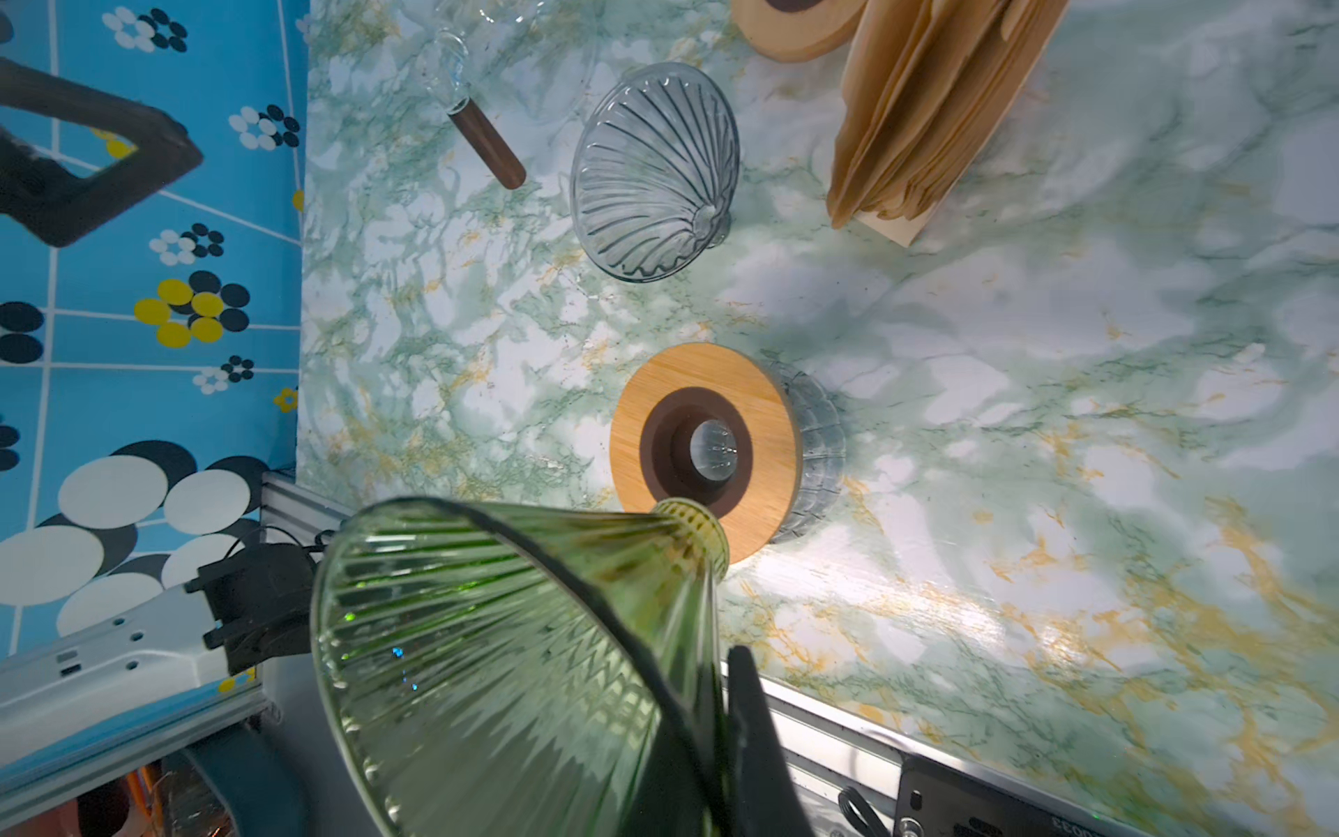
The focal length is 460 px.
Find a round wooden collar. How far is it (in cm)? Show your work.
Position in the image: (699, 381)
Edge pixels: (619, 400), (797, 488)
Apparent size = sqrt((797 - 619)^2 + (488 - 400)^2) = 199 px
Physical size ≈ 9.8 cm
Distance = focal length * physical size / apparent size = 460 * 9.8 / 199 = 22.7 cm
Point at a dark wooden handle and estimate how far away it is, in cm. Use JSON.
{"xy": [495, 152], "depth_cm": 34.8}
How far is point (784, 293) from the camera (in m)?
0.310
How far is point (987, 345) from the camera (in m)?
0.259
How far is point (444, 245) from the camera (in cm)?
46.5
